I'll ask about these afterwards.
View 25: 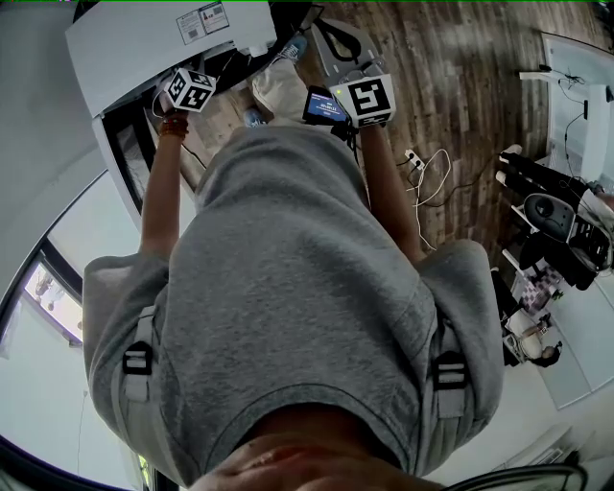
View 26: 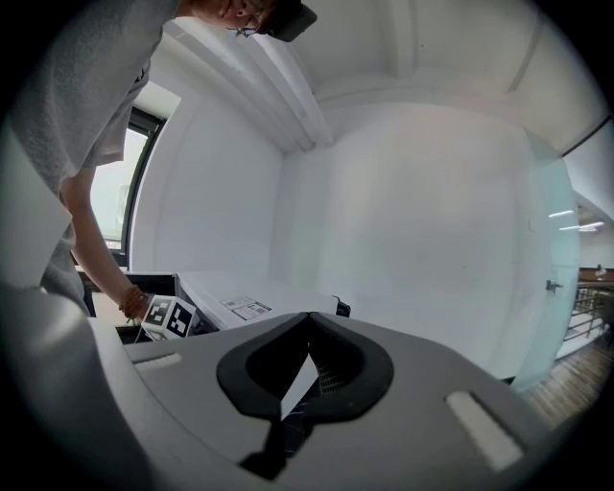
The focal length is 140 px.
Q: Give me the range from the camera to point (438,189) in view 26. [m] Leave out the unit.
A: 0.773
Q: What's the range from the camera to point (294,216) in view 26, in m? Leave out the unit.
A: 1.247
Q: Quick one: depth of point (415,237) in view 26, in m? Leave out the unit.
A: 0.839
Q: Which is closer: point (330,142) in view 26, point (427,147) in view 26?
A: point (427,147) in view 26
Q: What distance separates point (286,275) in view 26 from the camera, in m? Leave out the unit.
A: 1.248
